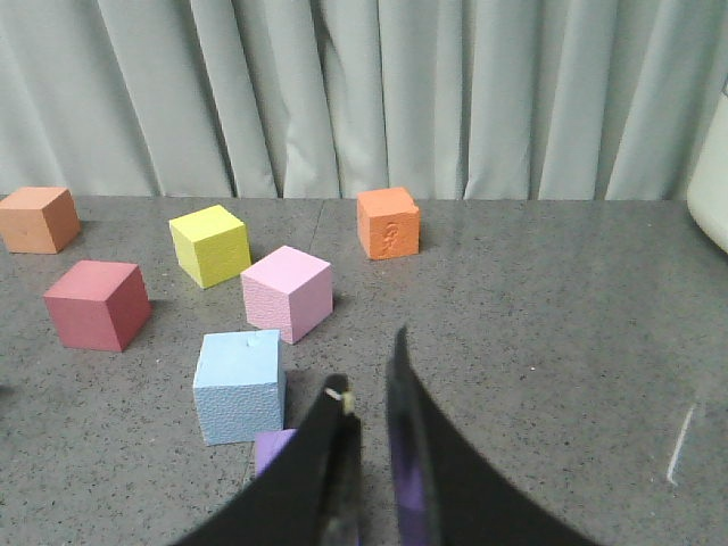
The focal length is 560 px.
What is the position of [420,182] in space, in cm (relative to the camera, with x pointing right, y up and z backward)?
(8.3, 10.6, -77.1)

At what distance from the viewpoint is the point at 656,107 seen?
0.687m

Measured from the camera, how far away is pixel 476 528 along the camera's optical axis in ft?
0.209

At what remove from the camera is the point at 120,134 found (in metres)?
0.765

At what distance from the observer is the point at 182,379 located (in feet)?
1.612

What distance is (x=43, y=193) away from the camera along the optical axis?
0.674 meters

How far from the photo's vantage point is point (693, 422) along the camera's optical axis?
1.437ft

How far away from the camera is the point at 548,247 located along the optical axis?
66.4 cm

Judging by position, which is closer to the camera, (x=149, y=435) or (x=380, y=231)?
(x=149, y=435)

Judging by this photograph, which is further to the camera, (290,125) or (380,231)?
(290,125)

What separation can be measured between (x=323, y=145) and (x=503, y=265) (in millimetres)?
288

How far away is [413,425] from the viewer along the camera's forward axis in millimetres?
96

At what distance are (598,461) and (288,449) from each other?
1.290 ft

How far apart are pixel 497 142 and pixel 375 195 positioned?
0.619 ft

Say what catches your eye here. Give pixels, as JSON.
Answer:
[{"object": "purple cube", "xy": [274, 449]}]

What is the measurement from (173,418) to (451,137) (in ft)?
1.589

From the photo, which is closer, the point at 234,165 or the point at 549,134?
the point at 549,134

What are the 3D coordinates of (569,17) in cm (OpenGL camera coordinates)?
(23.6, 27.3, -63.7)
